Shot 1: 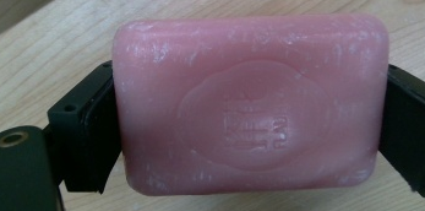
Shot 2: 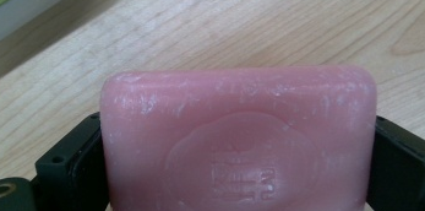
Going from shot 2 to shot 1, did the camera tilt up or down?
down

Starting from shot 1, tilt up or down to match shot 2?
up

